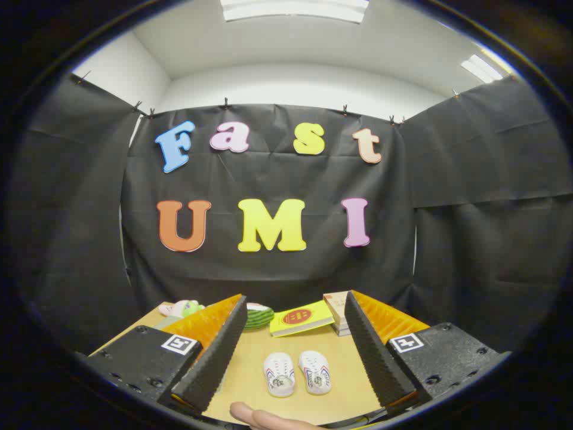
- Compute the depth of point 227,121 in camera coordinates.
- About 38.8 inches.
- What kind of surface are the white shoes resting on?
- They are resting on a light wood-coloured tabletop.
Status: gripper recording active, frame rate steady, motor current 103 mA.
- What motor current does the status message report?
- The status message reports a motor current of 103 mA.
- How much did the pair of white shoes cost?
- The photo can't show what the shoes cost, so I can't tell.
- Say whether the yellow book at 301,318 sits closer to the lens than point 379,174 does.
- Yep.
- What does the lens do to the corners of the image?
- The wide fisheye-style view leaves the corners dark.
